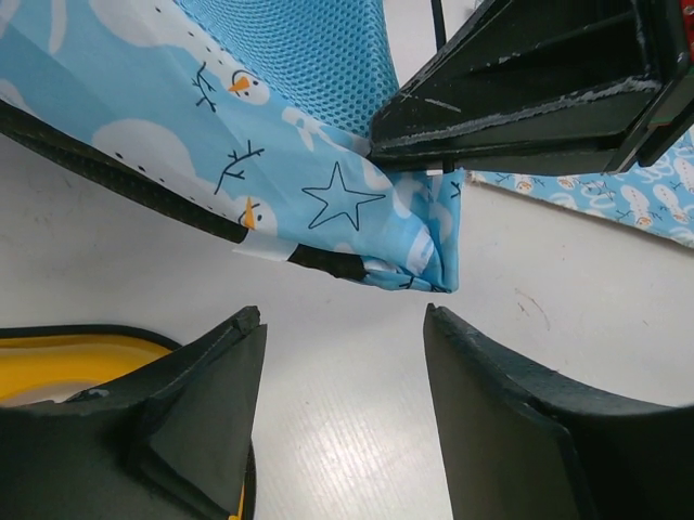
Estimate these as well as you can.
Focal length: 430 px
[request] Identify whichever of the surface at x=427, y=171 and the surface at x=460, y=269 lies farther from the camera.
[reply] The surface at x=460, y=269 is deeper.
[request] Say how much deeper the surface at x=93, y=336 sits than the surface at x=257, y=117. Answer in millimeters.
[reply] Roughly 160 mm.
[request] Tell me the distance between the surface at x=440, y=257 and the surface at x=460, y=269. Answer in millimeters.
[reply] Just about 273 mm.
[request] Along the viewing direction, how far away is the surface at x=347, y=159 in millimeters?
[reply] Approximately 137 mm.
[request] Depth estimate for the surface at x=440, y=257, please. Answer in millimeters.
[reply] Somewhere near 137 mm.
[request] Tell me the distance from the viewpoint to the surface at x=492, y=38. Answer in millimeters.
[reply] Its depth is about 136 mm.
